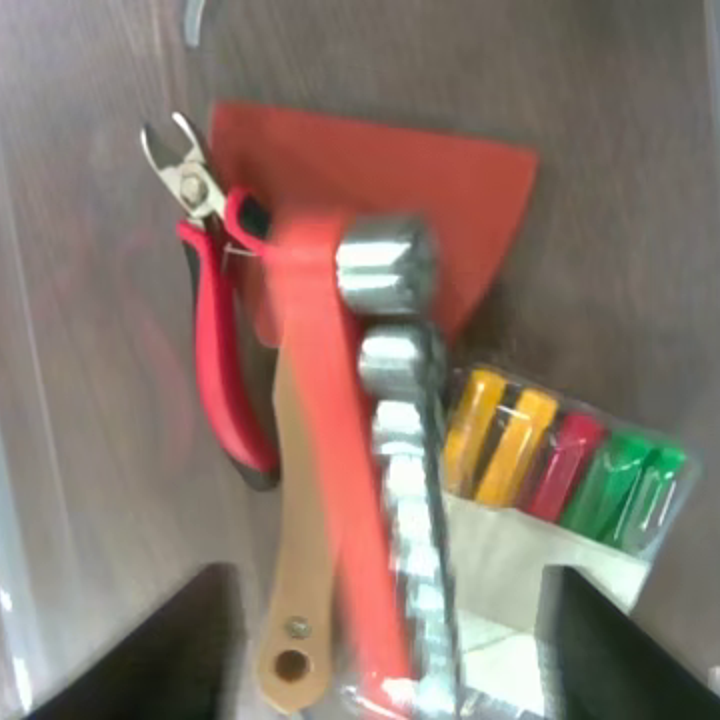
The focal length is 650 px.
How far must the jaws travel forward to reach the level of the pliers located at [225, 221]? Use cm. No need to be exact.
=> Around 11 cm
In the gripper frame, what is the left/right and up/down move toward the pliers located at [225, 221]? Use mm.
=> 45 mm left, 30 mm up
